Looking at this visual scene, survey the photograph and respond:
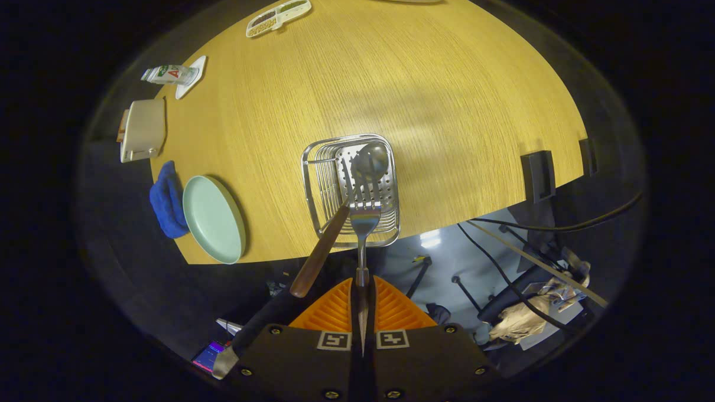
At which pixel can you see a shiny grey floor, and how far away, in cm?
(436, 250), 97.9 cm

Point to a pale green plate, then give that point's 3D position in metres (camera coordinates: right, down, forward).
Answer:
[213, 218], at (-0.308, 0.041, 0.328)

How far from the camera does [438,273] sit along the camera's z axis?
1013mm

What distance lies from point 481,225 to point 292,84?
1.078m

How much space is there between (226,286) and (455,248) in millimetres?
1189

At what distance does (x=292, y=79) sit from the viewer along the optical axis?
230 millimetres

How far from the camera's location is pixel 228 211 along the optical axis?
311mm

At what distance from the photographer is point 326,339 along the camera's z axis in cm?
6.0

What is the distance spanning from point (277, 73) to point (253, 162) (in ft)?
0.585

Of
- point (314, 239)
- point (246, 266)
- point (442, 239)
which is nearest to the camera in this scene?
point (314, 239)

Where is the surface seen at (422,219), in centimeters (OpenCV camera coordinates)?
(9.0, 3.0, 25.5)

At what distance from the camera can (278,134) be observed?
0.259 metres

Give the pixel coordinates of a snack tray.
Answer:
(278, 16)

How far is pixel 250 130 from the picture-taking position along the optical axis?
0.869 ft

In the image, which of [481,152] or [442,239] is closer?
[481,152]

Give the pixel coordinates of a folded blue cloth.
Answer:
[167, 200]

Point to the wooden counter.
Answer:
(395, 85)

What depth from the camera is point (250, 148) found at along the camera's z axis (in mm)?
274

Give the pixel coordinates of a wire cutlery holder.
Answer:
[318,185]

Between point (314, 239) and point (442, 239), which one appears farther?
point (442, 239)

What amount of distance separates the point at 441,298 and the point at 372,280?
128.5 cm

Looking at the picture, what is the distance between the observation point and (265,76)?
0.769 feet

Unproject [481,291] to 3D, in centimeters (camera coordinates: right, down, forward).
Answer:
(84.0, 70.9, 98.0)
